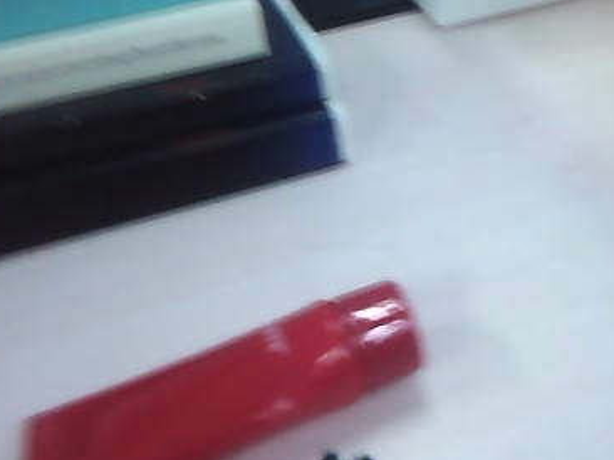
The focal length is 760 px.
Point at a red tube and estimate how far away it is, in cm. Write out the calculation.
Pixel: (213, 402)
Opposite edges: (181, 359), (225, 458)
Size in the image = √((225 − 181)² + (458 − 359)²) = 108 px
True size ≈ 3.3 cm
Distance from the camera = focal length × true size / size in the image = 760 × 3.3 / 108 = 23.2 cm
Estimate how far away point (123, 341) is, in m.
0.276
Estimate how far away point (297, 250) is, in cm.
31.1
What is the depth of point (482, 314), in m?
0.281
